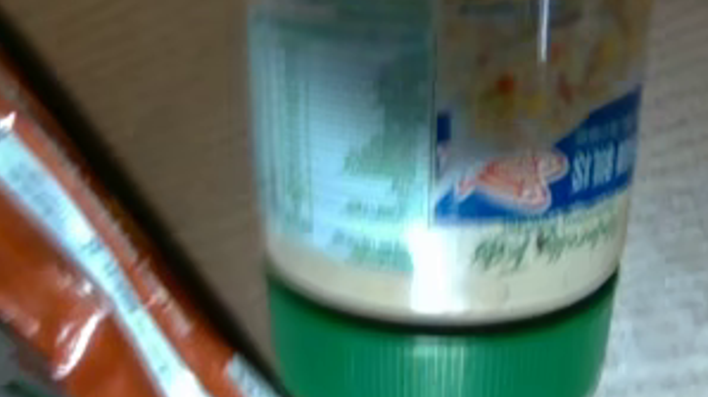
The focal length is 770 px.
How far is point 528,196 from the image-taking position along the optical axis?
4.33 inches

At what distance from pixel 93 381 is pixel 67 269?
33mm

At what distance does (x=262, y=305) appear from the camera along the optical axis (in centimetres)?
20.5

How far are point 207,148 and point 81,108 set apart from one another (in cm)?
3.5

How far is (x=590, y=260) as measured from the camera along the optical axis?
0.119 metres

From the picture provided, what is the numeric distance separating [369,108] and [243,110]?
83mm

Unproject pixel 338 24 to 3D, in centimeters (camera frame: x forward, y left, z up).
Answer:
(10.7, 0.2, 2.4)

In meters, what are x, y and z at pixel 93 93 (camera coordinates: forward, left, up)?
(0.193, 0.065, 0.026)

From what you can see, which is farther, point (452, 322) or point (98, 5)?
point (98, 5)

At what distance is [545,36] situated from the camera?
0.339 ft

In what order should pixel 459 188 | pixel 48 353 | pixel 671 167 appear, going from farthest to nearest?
1. pixel 48 353
2. pixel 671 167
3. pixel 459 188

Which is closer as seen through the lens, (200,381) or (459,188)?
(459,188)

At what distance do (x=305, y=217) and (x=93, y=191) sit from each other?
0.293 ft

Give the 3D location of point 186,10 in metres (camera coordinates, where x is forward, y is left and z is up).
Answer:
(0.179, 0.039, 0.044)

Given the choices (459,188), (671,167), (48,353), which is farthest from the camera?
(48,353)

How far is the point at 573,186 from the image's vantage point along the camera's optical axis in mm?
112

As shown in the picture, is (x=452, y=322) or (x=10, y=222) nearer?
(x=452, y=322)

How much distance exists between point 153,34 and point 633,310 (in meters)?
0.131

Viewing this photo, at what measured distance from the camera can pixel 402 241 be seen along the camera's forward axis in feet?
0.371

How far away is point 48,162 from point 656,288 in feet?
0.480

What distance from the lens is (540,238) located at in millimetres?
113

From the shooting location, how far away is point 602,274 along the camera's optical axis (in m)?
0.124

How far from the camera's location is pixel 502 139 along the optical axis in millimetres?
107
